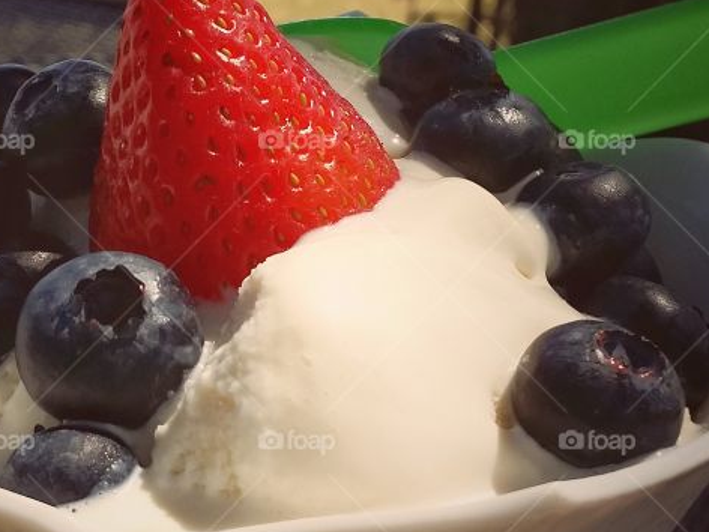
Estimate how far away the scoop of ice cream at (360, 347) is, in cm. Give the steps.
Edge pixels: (146, 475), (560, 475)
Physical size ≈ 3.6 cm
Size in the image = 560 − 146 = 414 px
Focal length ≈ 1300 px
Distance = focal length × physical size / size in the image = 1300 × 3.6 / 414 = 11.3 cm
